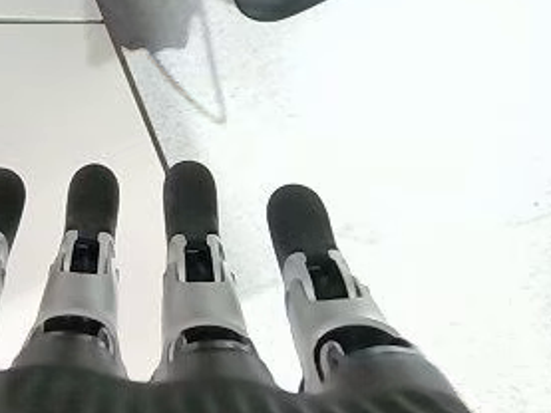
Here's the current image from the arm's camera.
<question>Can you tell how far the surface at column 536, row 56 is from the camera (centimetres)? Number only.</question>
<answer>60.1</answer>
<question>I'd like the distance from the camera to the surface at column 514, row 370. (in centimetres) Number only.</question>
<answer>65.0</answer>
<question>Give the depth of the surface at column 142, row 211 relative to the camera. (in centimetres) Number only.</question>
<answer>48.0</answer>
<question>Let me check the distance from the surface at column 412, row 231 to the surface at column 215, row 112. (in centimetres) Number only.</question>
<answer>20.2</answer>
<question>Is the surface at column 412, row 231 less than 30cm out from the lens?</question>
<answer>No.</answer>
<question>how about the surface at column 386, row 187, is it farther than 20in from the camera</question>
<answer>Yes.</answer>
